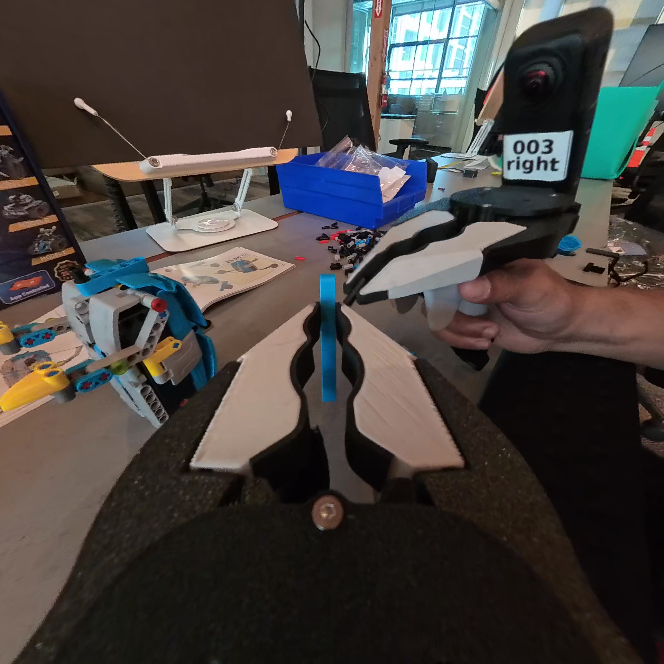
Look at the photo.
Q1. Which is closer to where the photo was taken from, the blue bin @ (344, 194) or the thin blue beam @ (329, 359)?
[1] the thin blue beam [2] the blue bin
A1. [1] the thin blue beam

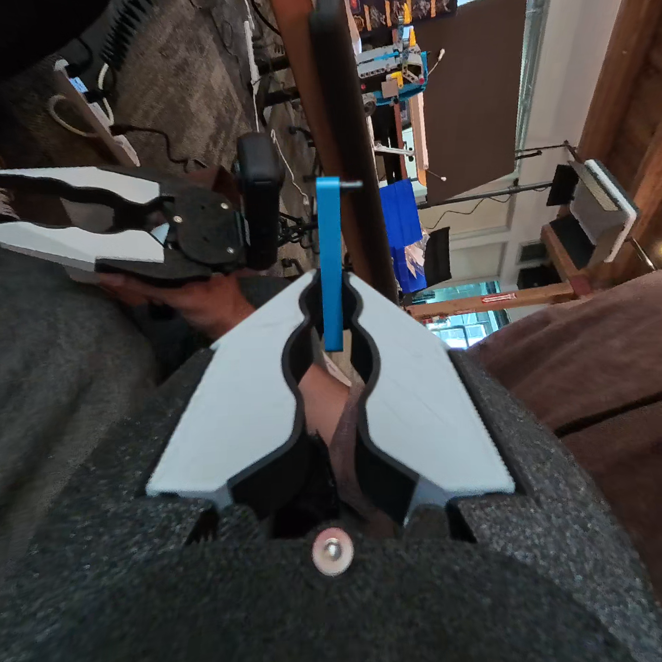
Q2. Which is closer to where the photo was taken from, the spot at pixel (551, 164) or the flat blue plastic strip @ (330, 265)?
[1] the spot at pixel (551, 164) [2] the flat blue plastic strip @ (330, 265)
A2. [2] the flat blue plastic strip @ (330, 265)

